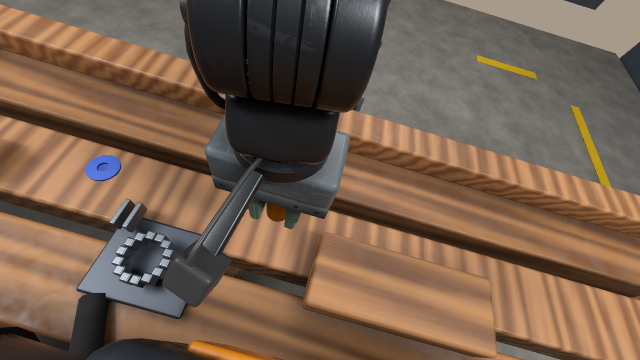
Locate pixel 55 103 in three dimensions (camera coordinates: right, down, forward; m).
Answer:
(-0.546, -0.158, 0.563)

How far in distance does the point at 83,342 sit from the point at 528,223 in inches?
32.44

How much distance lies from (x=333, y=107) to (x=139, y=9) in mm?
2797

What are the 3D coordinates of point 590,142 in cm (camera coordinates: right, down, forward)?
(222.0, -30.8, 223.8)

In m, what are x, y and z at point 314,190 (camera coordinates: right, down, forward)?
(-0.004, 0.007, 0.190)

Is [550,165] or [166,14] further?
[166,14]

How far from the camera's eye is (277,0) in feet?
0.300

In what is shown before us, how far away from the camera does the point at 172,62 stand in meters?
0.595

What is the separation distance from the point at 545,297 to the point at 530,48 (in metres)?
3.387

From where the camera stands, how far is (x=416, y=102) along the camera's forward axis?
2136 mm

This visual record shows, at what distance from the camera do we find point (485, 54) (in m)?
2.678

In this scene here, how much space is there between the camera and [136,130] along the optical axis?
0.563 metres

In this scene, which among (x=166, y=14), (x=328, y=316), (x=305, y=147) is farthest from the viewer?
(x=166, y=14)

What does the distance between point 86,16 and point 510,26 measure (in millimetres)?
4048

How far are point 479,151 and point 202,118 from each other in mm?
625

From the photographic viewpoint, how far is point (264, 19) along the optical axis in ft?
0.306

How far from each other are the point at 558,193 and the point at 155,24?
262.2 cm

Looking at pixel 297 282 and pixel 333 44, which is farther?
pixel 297 282

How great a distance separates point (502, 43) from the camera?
2.848 m

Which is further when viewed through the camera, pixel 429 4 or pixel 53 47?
pixel 429 4

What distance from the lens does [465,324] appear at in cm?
41.8

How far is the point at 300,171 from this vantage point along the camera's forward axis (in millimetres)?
171

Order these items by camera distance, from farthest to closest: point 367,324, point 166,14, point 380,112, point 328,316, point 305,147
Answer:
point 166,14, point 380,112, point 328,316, point 367,324, point 305,147
